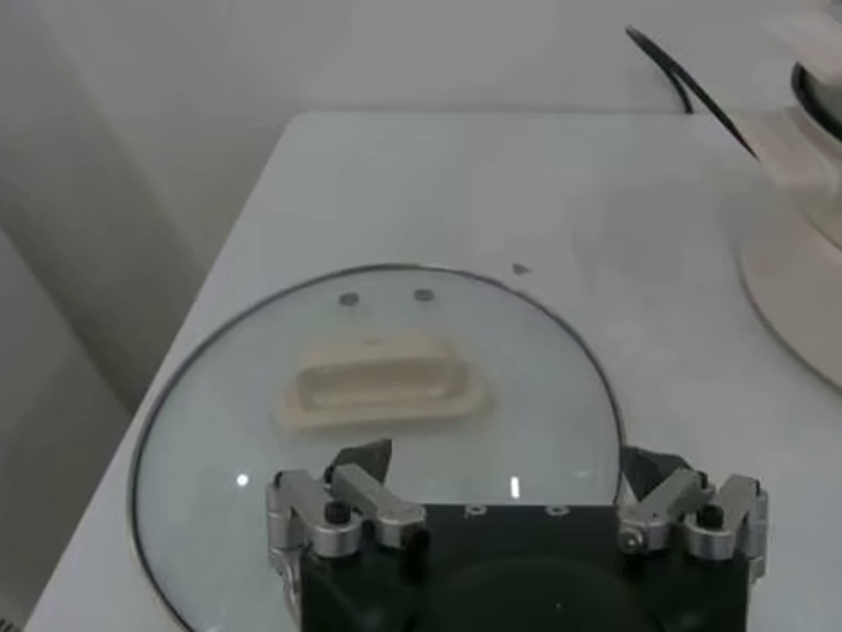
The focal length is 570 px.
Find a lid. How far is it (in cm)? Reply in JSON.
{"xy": [408, 354], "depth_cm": 30.9}
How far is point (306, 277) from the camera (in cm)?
43.7
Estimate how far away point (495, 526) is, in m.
0.154
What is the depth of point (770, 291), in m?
0.396
